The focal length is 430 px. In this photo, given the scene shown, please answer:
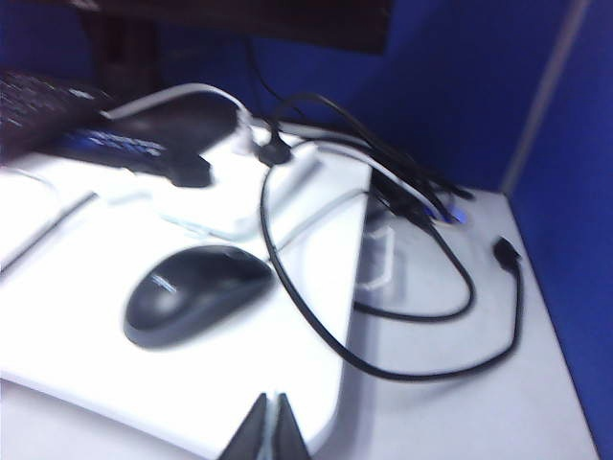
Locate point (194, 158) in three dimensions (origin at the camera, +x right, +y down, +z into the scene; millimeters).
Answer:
(-107, -64, 399)

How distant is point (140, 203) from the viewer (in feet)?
1.343

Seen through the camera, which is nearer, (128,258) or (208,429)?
(208,429)

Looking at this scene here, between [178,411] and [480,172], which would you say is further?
[480,172]

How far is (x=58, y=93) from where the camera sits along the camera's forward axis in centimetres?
50.4

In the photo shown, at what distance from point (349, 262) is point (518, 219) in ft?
1.052

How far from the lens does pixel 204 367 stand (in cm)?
27.2

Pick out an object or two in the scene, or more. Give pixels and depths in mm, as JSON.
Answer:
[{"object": "flat white block", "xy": [244, 196], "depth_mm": 391}, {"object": "black mouse", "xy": [192, 292], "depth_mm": 283}]

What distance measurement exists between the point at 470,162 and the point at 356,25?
0.301 meters

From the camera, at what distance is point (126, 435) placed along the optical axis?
0.260 meters

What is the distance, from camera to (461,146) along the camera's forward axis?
617 mm

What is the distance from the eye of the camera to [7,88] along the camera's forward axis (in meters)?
0.509

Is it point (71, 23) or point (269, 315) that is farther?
point (71, 23)

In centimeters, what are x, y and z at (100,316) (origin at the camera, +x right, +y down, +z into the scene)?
(-14.3, 6.0, 29.6)

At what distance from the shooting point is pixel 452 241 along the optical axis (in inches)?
20.93

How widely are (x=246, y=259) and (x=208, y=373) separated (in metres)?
0.086

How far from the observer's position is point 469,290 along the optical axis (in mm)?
454

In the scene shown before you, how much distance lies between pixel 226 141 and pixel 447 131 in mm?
305
